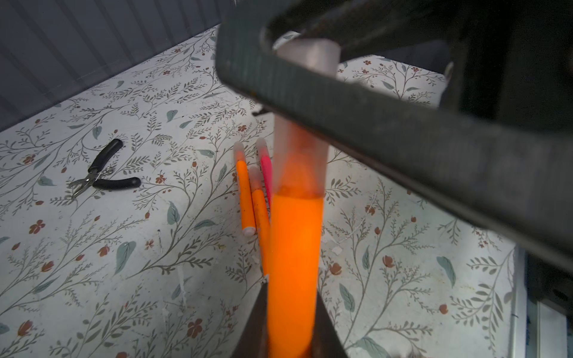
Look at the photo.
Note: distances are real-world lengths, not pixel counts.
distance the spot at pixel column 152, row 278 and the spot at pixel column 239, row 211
0.108 m
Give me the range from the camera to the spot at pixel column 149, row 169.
0.289 m
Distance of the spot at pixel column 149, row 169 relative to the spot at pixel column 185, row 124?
0.093 m
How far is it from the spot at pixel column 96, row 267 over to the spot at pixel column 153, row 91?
0.311 m
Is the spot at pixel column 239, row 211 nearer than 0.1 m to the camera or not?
no
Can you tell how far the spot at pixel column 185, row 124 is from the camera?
0.340 m
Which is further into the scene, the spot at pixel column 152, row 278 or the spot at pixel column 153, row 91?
the spot at pixel column 153, row 91
